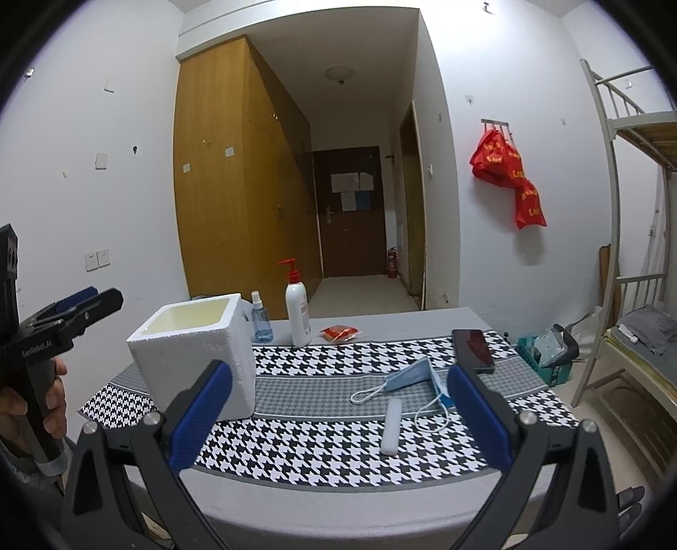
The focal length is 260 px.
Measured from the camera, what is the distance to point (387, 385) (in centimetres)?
40.5

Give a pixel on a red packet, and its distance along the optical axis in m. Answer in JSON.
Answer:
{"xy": [339, 332], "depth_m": 0.596}

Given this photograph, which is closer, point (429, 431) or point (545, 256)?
point (429, 431)

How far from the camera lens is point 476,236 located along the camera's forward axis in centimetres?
134.3

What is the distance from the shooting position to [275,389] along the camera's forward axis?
1.450 feet

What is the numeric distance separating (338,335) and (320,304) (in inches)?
99.66

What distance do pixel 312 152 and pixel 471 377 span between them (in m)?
4.255

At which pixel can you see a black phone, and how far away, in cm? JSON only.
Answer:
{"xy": [473, 350], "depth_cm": 47.1}

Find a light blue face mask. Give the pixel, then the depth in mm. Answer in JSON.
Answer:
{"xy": [412, 378], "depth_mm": 416}

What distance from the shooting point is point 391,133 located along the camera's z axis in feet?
10.503

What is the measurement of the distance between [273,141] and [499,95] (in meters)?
1.834

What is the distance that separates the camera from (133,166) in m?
1.071

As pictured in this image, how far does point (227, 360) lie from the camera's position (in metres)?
0.329

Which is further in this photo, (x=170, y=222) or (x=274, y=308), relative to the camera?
(x=274, y=308)

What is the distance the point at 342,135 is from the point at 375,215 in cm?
141.6

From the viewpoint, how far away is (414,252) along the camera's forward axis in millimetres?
2912

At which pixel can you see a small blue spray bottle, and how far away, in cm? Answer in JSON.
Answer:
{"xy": [261, 319], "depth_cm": 61.9}

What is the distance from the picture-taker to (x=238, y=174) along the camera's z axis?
4.777ft

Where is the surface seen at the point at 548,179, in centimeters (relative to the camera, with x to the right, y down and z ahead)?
(136.9, -71.1, 117.2)

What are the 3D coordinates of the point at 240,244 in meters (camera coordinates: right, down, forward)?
(-0.638, -0.283, 1.590)

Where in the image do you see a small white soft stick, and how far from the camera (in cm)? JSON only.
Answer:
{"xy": [391, 427], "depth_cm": 31.7}

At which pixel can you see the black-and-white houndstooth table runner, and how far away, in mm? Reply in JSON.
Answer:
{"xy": [321, 448], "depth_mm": 303}

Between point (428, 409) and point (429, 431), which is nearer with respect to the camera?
point (429, 431)
